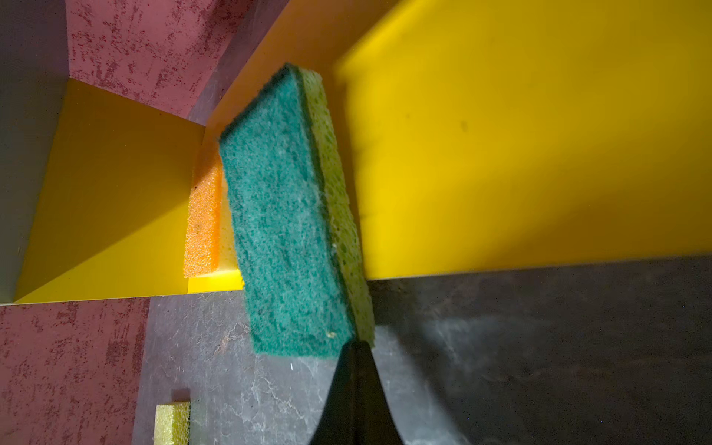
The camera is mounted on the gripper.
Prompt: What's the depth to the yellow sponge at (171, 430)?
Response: 247 mm

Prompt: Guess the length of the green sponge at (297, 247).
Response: 121 mm

